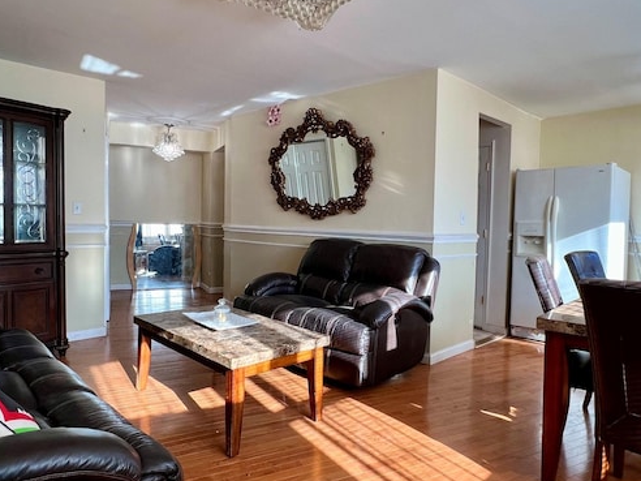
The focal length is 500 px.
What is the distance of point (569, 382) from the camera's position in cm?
226

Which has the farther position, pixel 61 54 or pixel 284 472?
pixel 61 54

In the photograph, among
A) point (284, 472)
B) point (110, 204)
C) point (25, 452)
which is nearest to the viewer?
point (25, 452)

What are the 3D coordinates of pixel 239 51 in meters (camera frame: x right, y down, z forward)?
(-0.60, -1.41, 3.85)

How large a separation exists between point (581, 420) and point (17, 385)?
2938mm

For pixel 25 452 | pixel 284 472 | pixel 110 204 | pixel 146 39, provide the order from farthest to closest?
pixel 110 204 → pixel 146 39 → pixel 284 472 → pixel 25 452

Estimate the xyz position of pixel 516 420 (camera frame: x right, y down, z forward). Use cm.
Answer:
(116, 106, 287)

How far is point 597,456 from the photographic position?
1829mm

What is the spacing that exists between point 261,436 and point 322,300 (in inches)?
64.0

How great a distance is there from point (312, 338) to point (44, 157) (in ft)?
8.91

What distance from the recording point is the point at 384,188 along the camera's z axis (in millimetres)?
4419

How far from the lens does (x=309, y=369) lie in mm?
2807

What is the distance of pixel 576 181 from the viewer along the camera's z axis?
4.60 meters

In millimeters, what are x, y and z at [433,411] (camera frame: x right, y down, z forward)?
(693, 1049, 2996)

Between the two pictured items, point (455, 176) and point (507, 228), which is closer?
point (455, 176)

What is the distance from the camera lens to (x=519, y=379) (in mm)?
3644

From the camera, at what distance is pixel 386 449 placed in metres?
2.47

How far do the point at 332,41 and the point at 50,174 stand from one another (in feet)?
7.87

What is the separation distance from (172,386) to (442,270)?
232cm

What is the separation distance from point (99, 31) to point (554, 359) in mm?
3462

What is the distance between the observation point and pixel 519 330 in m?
5.07

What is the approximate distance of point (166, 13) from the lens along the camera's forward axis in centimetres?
318
